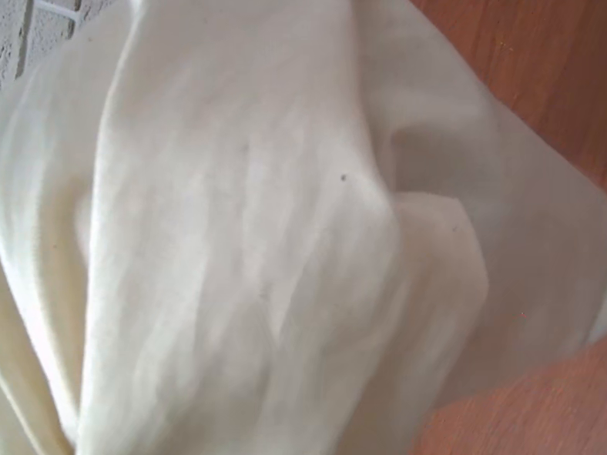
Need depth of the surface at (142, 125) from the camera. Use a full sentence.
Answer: The z-distance from the camera to the surface at (142, 125) is 0.093 m.
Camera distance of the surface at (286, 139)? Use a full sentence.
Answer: The range from the camera to the surface at (286, 139) is 0.089 m.
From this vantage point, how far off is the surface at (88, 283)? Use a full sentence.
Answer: The distance from the camera to the surface at (88, 283) is 0.090 m.
